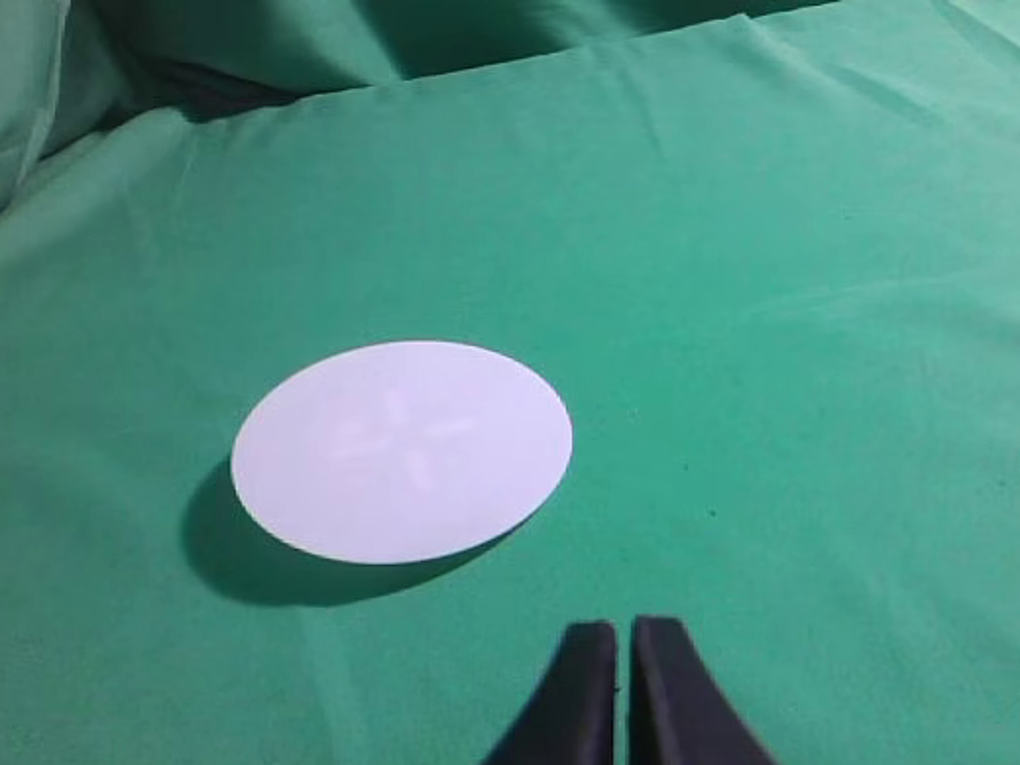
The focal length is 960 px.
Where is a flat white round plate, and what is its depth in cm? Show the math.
Pixel: (403, 447)
Opposite edges: (230, 466), (573, 439)
Size in pixels = √((573 - 230)² + (466 - 439)²) = 344 px
Actual size ≈ 12.0 cm
Distance = focal length · actual size / size in pixels = 960 · 12.0 / 344 = 33.5 cm
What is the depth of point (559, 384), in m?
0.378
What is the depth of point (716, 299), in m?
0.410
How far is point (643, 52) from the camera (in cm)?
65.3
